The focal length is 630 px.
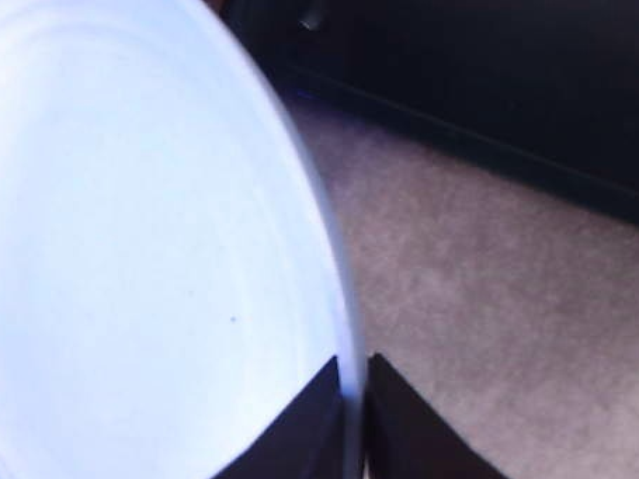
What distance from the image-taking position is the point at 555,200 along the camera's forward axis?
0.735 feet

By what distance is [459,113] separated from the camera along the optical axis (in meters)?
0.241

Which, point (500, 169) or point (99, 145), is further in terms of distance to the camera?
point (500, 169)

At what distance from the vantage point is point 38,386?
19.7cm

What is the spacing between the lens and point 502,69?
234 millimetres

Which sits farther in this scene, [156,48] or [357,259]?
[357,259]

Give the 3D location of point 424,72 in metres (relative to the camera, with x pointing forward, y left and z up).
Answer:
(0.248, -0.042, 0.067)

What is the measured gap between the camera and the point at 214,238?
5.92 inches

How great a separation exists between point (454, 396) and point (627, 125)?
0.116 metres

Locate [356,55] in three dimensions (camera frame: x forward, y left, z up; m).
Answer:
(0.263, -0.015, 0.077)

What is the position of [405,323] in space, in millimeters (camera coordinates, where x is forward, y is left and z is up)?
(248, -34, -33)

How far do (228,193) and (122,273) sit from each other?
4.6cm

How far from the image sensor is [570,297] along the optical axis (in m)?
0.220

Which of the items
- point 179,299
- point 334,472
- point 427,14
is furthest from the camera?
point 427,14

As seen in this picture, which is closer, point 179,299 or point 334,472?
point 334,472

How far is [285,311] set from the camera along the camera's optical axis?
0.140 m

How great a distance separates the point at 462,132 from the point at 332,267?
0.474 ft

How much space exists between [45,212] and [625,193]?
18.2 centimetres

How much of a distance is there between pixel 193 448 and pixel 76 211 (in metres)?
0.070

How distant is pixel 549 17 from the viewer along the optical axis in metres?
0.226

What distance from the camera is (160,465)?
0.557 ft

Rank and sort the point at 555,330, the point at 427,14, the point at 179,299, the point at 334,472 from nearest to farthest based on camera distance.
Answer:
the point at 334,472
the point at 179,299
the point at 555,330
the point at 427,14

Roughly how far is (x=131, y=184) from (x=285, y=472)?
0.101 meters
